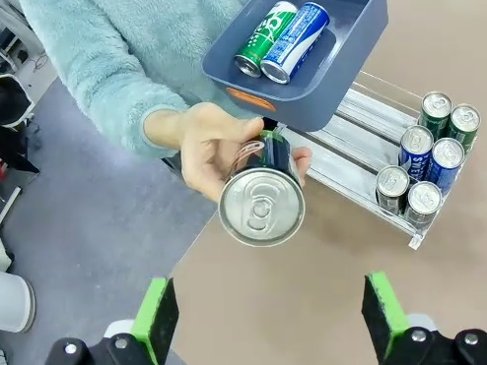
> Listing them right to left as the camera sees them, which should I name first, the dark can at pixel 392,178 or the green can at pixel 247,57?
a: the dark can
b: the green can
a
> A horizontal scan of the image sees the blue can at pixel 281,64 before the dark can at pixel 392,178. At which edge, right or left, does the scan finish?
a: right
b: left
a
